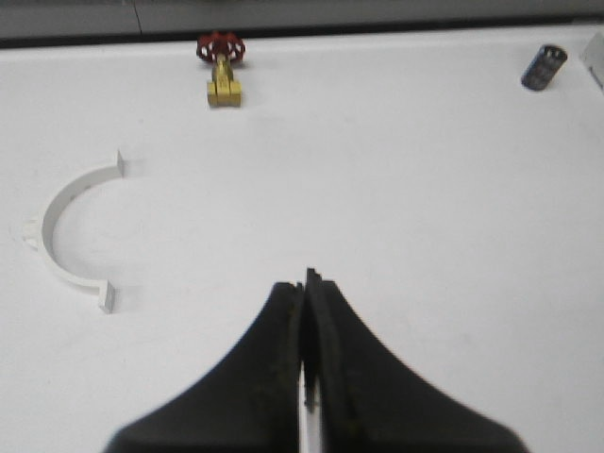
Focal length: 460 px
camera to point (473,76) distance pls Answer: Close to 510 millimeters.
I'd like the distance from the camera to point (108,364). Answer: About 343 millimeters.
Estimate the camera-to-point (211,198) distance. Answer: Approximately 417 millimeters.
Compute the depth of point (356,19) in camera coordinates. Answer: 536 millimeters, roughly.
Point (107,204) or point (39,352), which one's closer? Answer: Closer: point (39,352)
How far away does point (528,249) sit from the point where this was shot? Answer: The depth is 409 millimeters.
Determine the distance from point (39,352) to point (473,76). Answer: Roughly 485 millimeters in a straight line.
